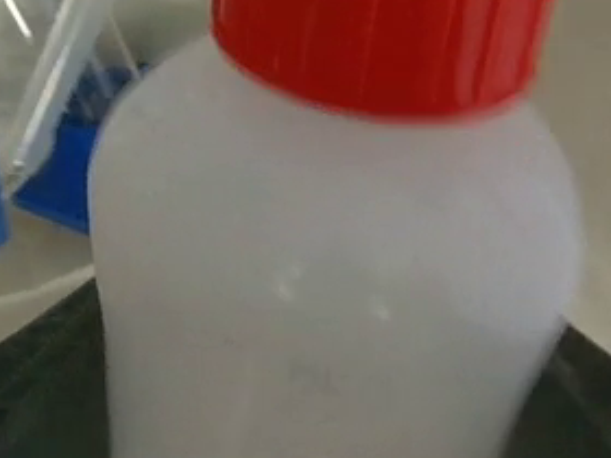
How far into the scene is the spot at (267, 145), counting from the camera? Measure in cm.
9.9 cm
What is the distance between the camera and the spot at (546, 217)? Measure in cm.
10.4 cm
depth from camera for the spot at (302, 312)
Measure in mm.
99 mm
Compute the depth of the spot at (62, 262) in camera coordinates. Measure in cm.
22.8 cm
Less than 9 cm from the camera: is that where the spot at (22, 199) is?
No
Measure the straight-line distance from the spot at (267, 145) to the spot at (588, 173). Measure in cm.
8.9 cm
